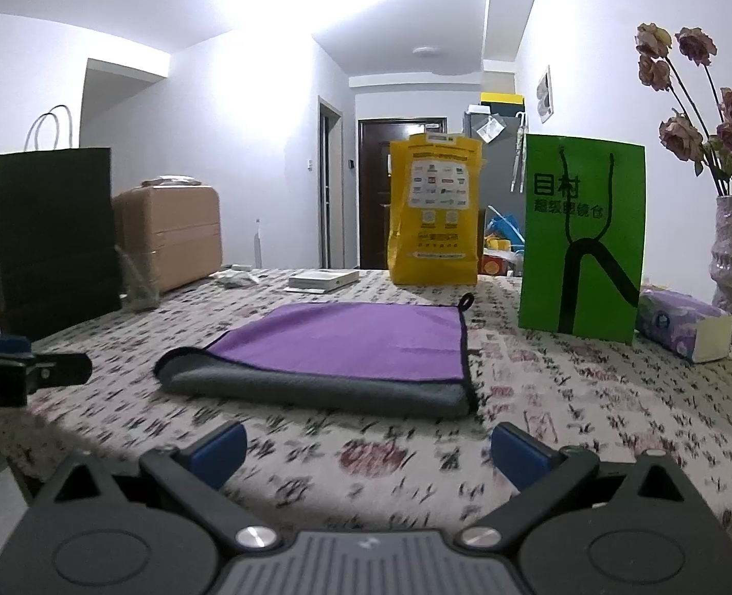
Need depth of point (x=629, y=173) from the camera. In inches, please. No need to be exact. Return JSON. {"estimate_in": 15}
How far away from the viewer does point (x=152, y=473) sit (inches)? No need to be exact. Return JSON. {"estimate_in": 3}
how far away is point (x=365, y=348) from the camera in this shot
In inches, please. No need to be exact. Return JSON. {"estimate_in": 17}
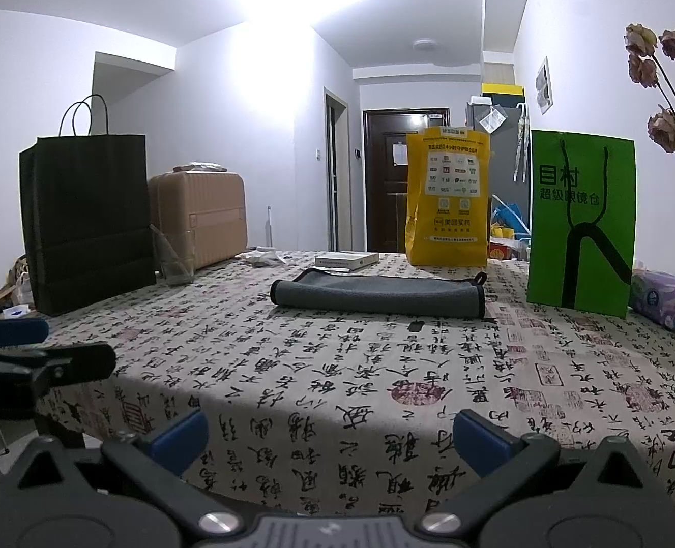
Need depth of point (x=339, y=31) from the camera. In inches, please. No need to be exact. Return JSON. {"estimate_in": 133}
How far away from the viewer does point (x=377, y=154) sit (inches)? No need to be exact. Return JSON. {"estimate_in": 195}
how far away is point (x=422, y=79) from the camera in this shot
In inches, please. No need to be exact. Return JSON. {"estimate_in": 176}
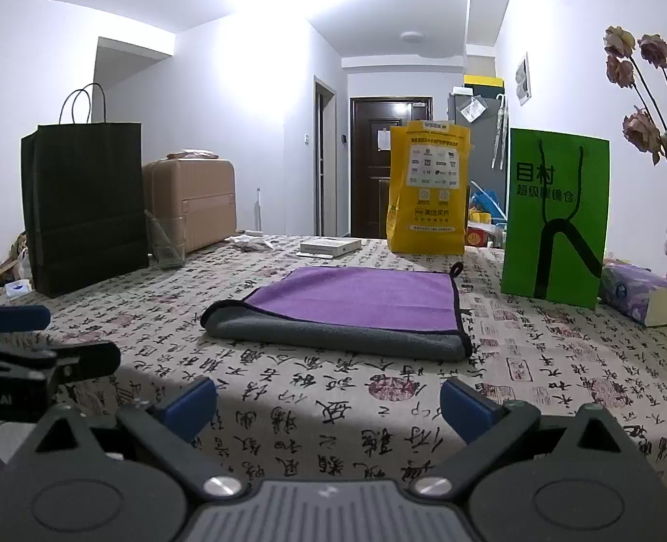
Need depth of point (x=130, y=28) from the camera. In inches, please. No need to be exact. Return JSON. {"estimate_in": 95}
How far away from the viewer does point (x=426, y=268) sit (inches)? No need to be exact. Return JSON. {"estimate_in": 27}
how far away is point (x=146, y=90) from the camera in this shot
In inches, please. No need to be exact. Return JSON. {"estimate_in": 127}
